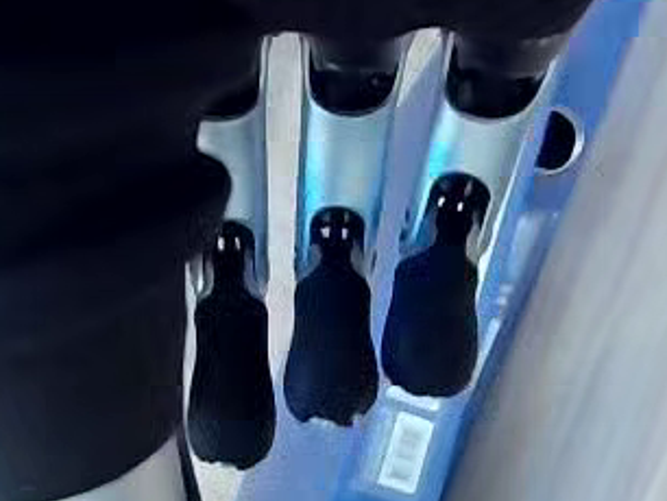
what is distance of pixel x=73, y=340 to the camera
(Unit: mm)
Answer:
68 mm
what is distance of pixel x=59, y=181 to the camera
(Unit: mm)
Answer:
57 mm
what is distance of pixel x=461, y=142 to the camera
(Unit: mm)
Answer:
131 mm
